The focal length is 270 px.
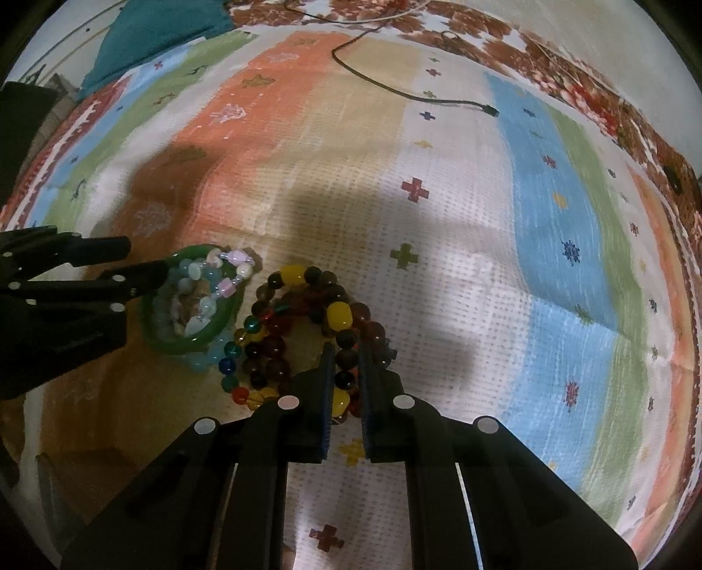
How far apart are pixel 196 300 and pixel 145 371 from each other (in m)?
0.06

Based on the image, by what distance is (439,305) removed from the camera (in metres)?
0.14

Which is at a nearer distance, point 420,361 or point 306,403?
point 306,403

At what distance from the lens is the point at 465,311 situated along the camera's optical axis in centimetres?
14.1

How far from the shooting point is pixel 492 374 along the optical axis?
130mm

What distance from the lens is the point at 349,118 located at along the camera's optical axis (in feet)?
0.66

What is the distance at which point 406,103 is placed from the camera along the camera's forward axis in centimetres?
21.7

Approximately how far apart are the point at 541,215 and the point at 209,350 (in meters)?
0.26

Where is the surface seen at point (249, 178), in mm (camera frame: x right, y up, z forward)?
(-72, 77, 172)

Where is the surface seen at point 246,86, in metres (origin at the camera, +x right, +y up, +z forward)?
(-0.114, 0.220, 0.219)

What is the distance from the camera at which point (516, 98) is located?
10.17 inches

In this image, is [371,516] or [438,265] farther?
[438,265]

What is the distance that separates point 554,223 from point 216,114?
32.5 centimetres

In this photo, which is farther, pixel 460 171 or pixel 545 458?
pixel 460 171

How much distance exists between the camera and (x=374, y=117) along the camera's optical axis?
204 millimetres

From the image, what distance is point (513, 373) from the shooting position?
12.9 centimetres

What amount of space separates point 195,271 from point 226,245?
0.03m

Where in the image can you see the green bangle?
(154, 333)
